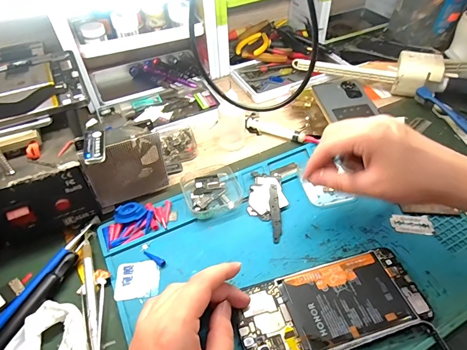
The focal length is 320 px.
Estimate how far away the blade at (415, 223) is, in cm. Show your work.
Edges: (390, 223), (433, 225)
Physical size: about 4.6 cm
Size in pixels = sqrt((433 - 390)^2 + (225 - 223)^2) = 43 px
Distance from the camera = focal length * physical size / size in pixels = 320 * 4.6 / 43 = 34.2 cm
